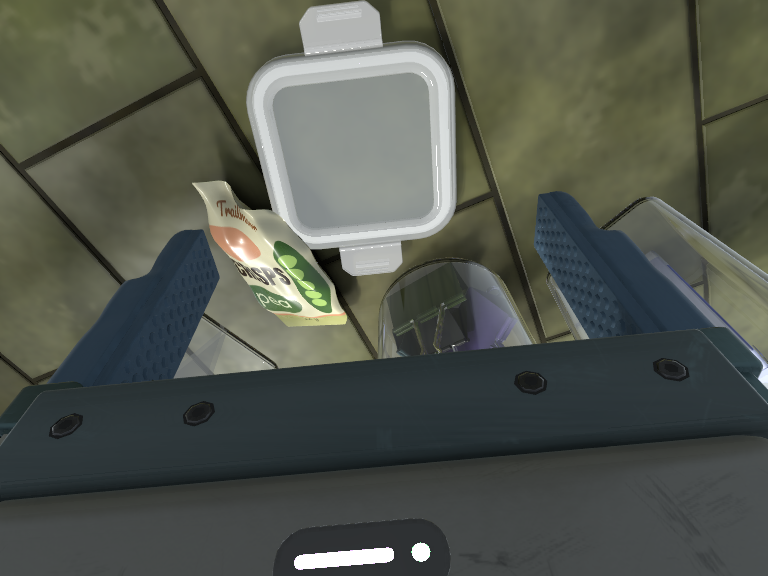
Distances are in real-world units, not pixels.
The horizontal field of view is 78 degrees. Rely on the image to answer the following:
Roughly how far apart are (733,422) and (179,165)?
23.4cm

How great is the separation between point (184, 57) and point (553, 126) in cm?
16.8

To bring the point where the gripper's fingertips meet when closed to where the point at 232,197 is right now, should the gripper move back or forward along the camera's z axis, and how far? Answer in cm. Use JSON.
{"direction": "forward", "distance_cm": 6.2}

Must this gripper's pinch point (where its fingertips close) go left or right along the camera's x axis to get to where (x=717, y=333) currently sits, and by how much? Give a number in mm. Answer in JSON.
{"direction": "right", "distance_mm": 68}

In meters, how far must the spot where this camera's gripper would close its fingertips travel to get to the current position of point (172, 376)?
0.08

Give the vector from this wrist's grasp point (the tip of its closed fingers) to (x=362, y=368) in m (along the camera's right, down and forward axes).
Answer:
(0.000, 0.031, -0.086)

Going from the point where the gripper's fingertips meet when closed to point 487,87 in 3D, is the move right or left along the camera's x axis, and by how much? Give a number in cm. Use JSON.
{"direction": "right", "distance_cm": 5.1}

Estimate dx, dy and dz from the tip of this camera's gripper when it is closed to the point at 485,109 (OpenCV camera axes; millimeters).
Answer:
(51, -65, 56)

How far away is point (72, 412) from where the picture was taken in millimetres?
75

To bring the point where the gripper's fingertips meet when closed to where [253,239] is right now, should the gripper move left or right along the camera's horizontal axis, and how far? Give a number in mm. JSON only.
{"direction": "left", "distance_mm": 58}

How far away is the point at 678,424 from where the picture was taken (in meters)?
0.06

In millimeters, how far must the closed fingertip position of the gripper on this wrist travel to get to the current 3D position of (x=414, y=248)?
98

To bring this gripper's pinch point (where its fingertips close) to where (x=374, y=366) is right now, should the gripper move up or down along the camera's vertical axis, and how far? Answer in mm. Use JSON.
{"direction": "down", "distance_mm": 30}

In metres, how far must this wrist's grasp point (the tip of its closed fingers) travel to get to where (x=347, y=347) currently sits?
0.15

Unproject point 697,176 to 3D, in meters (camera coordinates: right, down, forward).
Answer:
(0.159, -0.057, 0.241)

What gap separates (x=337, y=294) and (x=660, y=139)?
18.3 cm

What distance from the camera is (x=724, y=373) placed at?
0.07 metres

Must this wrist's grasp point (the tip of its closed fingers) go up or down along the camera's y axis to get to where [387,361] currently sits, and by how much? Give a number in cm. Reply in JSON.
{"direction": "down", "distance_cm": 2.9}

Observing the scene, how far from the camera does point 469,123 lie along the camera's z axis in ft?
0.73

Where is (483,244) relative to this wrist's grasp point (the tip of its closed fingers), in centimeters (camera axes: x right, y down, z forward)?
(5.8, -0.6, 9.6)
